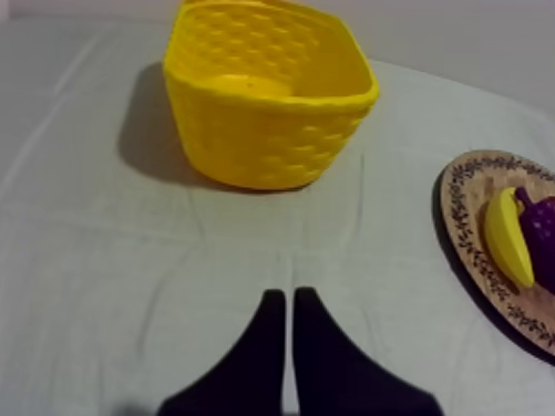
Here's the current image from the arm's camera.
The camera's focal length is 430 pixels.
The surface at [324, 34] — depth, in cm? 48
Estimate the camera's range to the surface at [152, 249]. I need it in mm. 339
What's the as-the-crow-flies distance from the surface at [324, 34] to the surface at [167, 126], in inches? 8
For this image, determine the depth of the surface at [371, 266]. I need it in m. 0.37
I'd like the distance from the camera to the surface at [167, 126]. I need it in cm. 45
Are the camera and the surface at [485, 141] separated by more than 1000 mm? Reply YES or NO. NO
